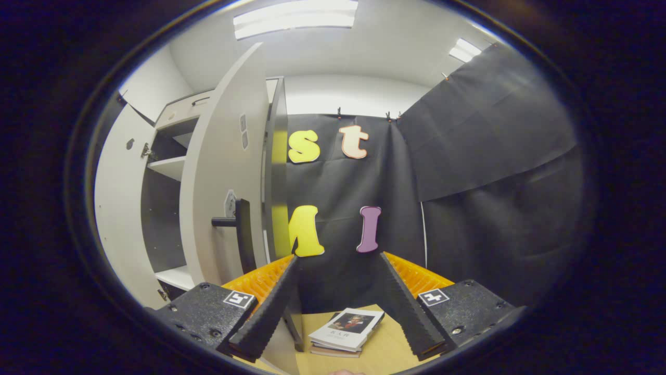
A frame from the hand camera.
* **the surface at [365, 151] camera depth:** 39.0 inches.
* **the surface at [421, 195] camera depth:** 35.3 inches.
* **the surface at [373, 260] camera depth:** 34.2 inches.
